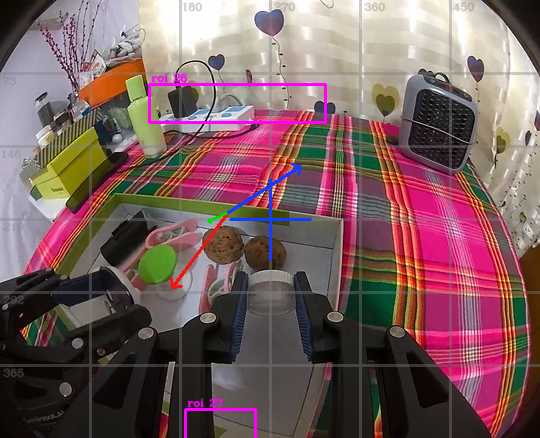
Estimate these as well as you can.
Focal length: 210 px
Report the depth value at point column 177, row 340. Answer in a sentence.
It's 68 mm away.

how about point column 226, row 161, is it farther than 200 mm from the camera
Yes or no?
Yes

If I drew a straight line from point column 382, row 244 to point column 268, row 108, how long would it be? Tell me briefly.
Close to 408 mm.

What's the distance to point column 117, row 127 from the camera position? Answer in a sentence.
It's 420 mm away.

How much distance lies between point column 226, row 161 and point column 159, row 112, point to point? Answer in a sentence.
I'd say 407 mm.

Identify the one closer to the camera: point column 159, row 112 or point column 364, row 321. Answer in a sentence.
Point column 364, row 321 is nearer the lens.

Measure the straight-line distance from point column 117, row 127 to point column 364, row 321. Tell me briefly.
Looks like 669 mm.

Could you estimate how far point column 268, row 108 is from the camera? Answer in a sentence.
Point column 268, row 108 sits about 429 mm away.

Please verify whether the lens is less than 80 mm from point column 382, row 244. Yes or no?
No

